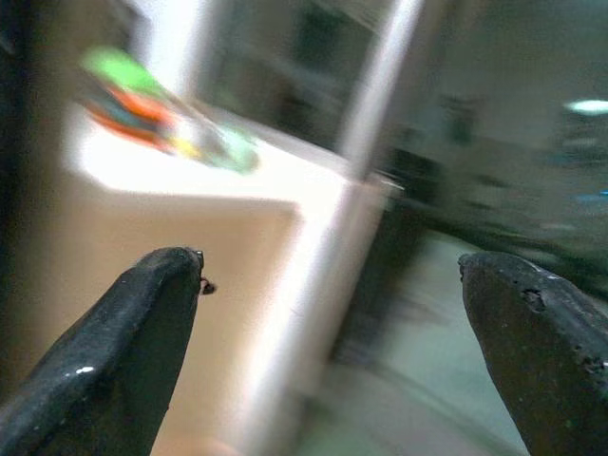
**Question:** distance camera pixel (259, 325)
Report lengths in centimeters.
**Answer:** Pixel (259, 325) sits about 86.2cm away.

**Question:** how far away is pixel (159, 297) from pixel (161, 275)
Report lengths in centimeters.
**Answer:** Estimated: 0.5cm.

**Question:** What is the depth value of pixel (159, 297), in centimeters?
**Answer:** The depth is 7.2cm.

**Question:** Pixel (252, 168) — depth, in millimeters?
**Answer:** Maybe 833mm.

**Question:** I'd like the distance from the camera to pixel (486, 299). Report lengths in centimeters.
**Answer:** 8.8cm or so.

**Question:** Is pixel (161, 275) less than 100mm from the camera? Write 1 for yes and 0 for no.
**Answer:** 1

